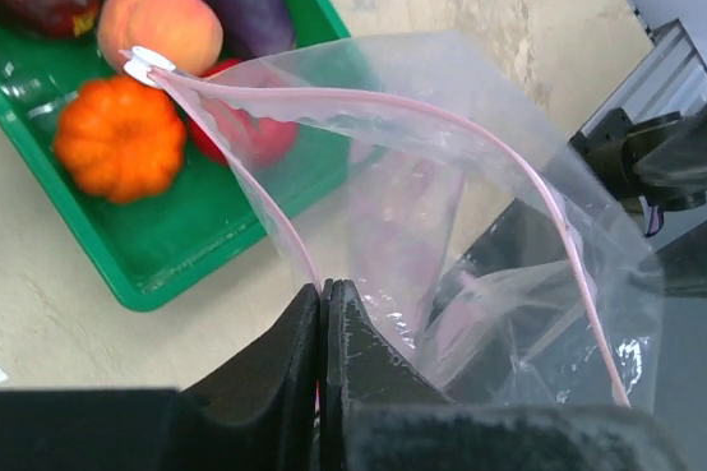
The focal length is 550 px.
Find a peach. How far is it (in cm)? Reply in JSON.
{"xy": [157, 17], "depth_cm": 35.4}
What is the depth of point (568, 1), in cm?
65.4
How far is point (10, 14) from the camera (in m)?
0.338
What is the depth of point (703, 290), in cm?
17.8
